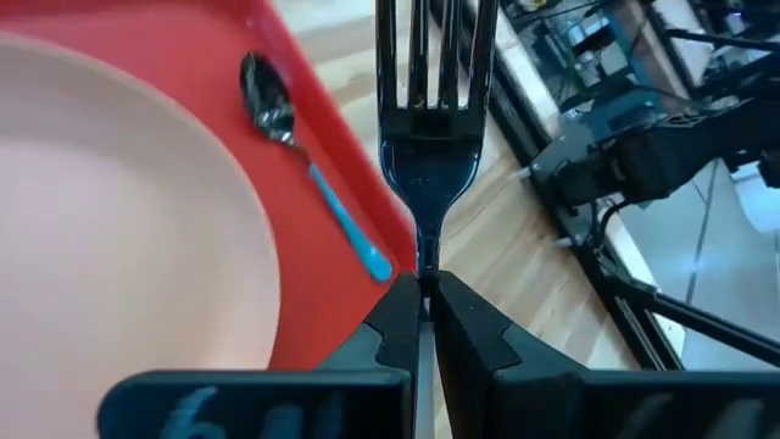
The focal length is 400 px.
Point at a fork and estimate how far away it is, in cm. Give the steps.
Pixel: (432, 134)
Edge pixels: (379, 148), (480, 148)
Size in the image = 480 - 379 = 101 px
Actual size: about 2.5 cm
Distance from the camera = focal length * actual size / size in the image = 400 * 2.5 / 101 = 9.9 cm
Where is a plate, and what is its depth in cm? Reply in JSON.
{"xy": [139, 264], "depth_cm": 22.7}
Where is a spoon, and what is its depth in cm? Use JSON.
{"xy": [266, 95], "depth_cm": 29.3}
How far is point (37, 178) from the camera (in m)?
0.210
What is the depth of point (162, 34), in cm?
28.1
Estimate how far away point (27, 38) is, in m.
0.232
